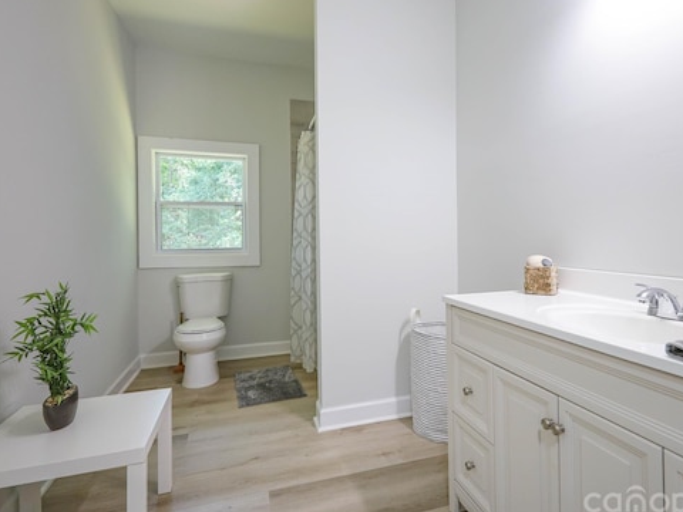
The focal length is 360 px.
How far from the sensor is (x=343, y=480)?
163 centimetres

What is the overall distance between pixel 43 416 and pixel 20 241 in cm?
67

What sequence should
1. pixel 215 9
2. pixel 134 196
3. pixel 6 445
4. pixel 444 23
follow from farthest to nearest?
pixel 134 196, pixel 215 9, pixel 444 23, pixel 6 445

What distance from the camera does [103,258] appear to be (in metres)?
2.41

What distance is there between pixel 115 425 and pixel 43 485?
2.32ft

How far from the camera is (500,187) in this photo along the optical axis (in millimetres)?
1789

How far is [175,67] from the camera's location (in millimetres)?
3144

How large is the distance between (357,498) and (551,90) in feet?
6.22

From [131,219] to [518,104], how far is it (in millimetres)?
2883

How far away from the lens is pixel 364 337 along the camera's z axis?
2103 mm

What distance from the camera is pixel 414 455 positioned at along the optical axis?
1.77m

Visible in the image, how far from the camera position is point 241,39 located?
9.44ft

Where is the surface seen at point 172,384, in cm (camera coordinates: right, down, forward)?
(-119, 92, 282)

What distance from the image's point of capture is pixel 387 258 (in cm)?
211

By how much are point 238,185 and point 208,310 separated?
112 cm

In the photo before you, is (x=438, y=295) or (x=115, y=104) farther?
(x=115, y=104)

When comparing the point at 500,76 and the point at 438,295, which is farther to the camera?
the point at 438,295

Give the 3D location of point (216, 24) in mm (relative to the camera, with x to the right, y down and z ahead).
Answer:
(-901, -1720, 2702)

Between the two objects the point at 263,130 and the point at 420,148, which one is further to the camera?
the point at 263,130

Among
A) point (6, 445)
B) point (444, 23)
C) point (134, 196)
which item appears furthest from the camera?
point (134, 196)

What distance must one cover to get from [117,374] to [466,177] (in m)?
2.63

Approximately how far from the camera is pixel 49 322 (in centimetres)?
139

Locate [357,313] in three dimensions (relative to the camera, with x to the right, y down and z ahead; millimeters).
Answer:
(110, 324, 2085)
